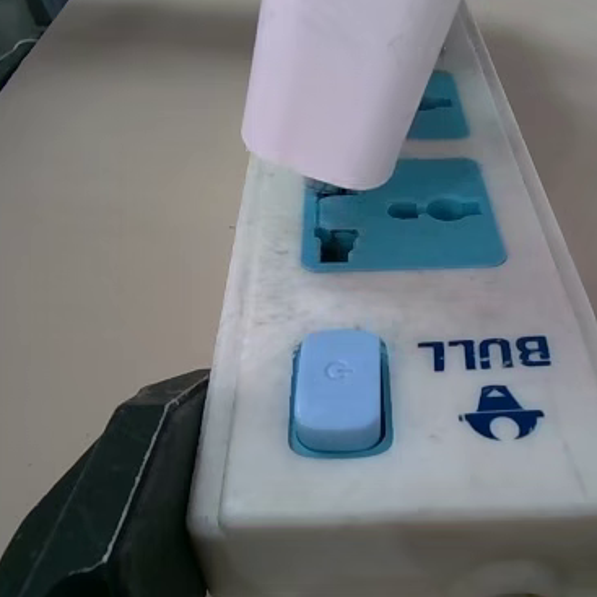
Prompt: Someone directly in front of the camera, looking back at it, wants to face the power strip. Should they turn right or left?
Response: left

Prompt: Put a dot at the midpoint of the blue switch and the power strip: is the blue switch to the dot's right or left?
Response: left

